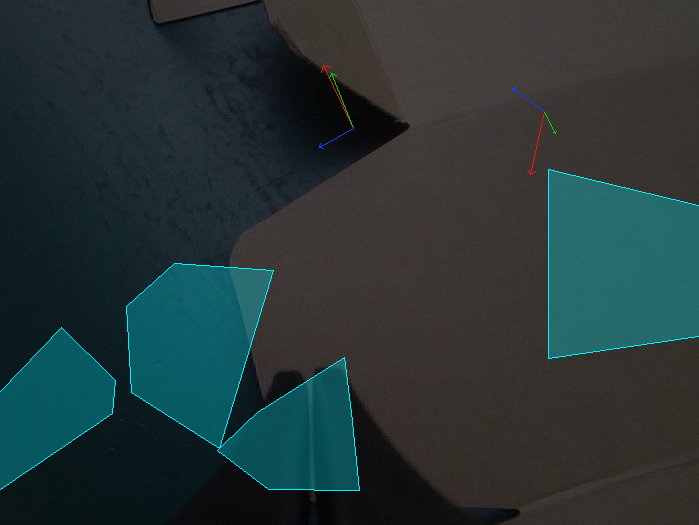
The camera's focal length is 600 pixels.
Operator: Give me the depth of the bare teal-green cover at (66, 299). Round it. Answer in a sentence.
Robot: The scene depth at the bare teal-green cover at (66, 299) is 11 in.
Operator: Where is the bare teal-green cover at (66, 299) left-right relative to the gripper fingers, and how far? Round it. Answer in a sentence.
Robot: Measured left/right from the fingertips, the bare teal-green cover at (66, 299) sits 4 in to the left.
